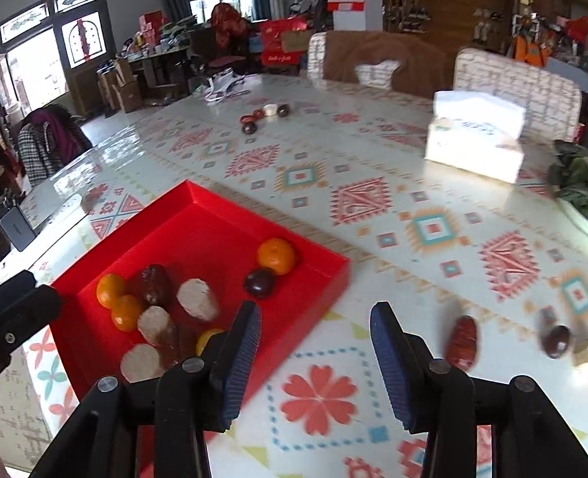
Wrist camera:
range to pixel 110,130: 305.0 cm.
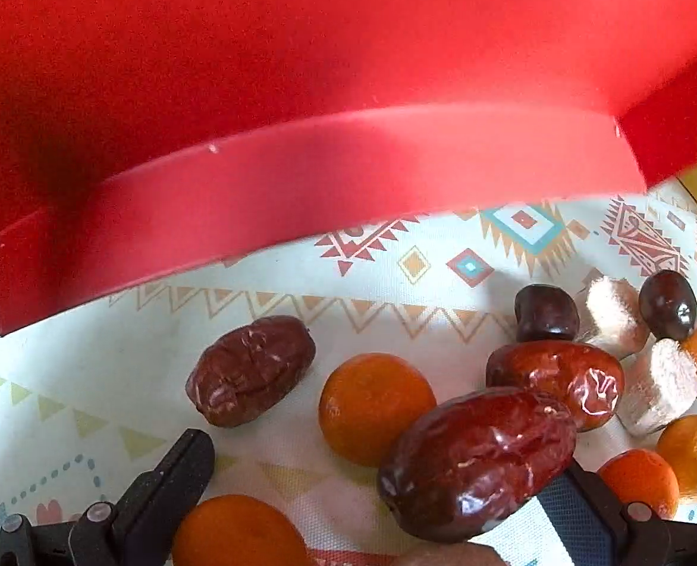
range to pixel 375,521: 9.2 cm.
